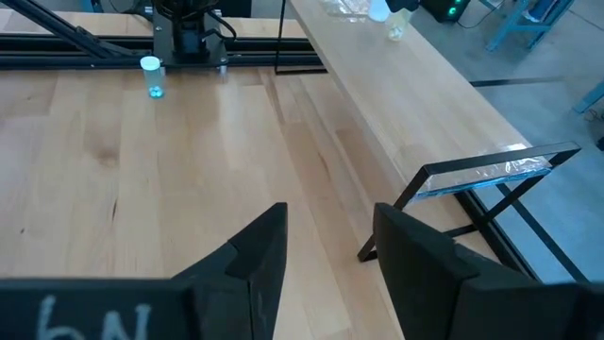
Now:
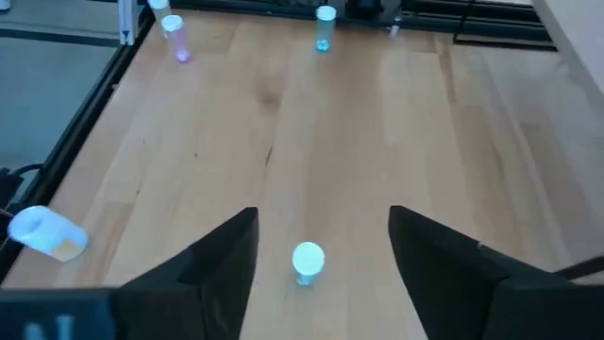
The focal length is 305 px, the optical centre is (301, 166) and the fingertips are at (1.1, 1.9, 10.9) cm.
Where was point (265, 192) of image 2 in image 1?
[116, 245]
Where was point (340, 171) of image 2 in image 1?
[192, 206]
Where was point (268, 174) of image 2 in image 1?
[116, 227]
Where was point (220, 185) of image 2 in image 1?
[58, 255]
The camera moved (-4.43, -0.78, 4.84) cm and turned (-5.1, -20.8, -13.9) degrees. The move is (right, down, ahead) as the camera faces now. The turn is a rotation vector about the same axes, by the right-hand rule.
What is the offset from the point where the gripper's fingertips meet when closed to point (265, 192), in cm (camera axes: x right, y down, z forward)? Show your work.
In image 1: (116, 245)
Lens distortion: small, but there's too little parallax to triangulate reliably
Depth by eye ≈ 35.1 cm
Right of the camera = (x - centre x) · depth / focal length = (265 - 301) · 35.1 / 305 = -4.1 cm
Down from the camera = (y - centre y) · depth / focal length = (192 - 166) · 35.1 / 305 = 3.0 cm
Offset = (right, down, depth) - fingertips = (-4.1, 3.0, 35.1) - (1.1, 1.9, 10.9) = (-5.2, 1.1, 24.2) cm
Would the fingertips close on that exact spot? no
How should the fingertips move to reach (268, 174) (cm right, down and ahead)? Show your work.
In image 1: (116, 227)
Lens distortion: small, but there's too little parallax to triangulate reliably
Depth by eye ≈ 36.4 cm
Right of the camera = (x - centre x) · depth / focal length = (268 - 301) · 36.4 / 305 = -3.9 cm
Down from the camera = (y - centre y) · depth / focal length = (174 - 166) · 36.4 / 305 = 1.0 cm
Offset = (right, down, depth) - fingertips = (-3.9, 1.0, 36.4) - (1.1, 1.9, 10.9) = (-5.0, -0.9, 25.5) cm
Would the fingertips close on that exact spot? no
